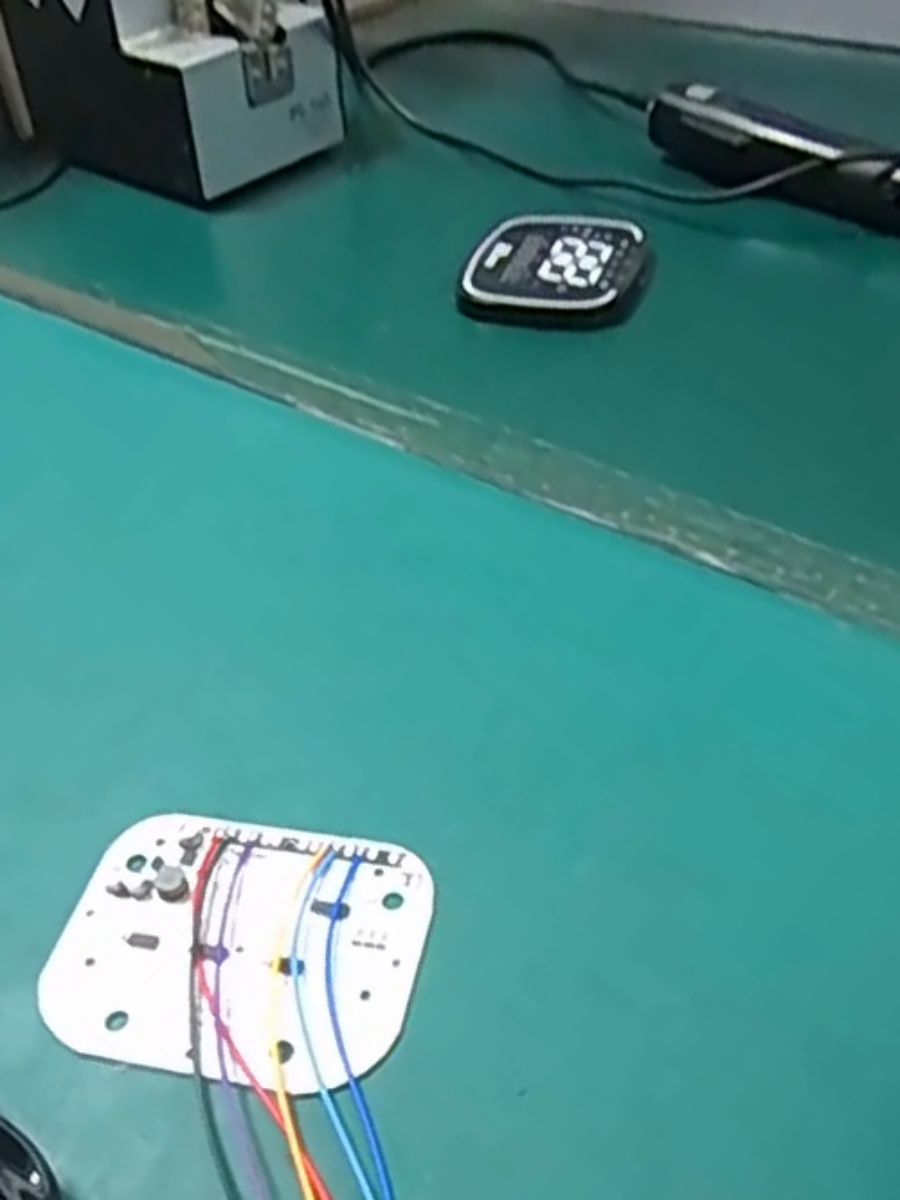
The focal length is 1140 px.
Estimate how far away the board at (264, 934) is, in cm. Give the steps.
Edges: (66, 922), (417, 983)
Real size ≈ 10.1 cm
Apparent size = √((417 − 66)² + (983 − 922)²) = 356 px
Depth = focal length × real size ÷ apparent size = 1140 × 10.1 ÷ 356 = 32.3 cm
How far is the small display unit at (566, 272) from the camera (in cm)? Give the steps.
Edges: (460, 270), (653, 270)
Real size ≈ 10.1 cm
Apparent size = 653 − 460 = 193 px
Depth = focal length × real size ÷ apparent size = 1140 × 10.1 ÷ 193 = 59.7 cm
